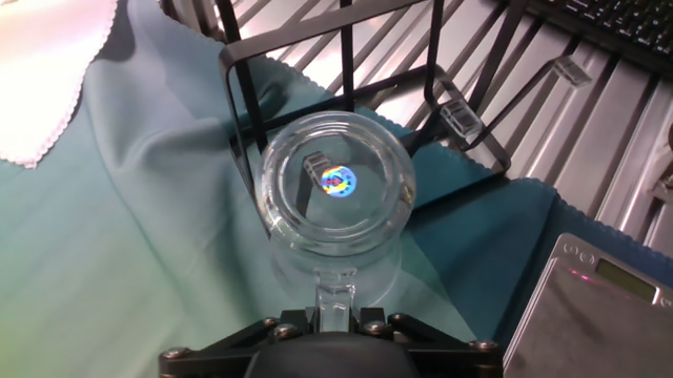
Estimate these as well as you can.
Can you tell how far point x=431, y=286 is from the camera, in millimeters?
Depth: 339 mm.
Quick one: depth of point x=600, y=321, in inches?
Maybe 12.7 in.
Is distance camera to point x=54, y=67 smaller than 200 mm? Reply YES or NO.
NO
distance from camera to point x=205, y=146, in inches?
Its depth is about 14.9 in.
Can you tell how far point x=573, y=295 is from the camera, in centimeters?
It's roughly 33.1 cm from the lens.
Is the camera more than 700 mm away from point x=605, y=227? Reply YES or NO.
NO
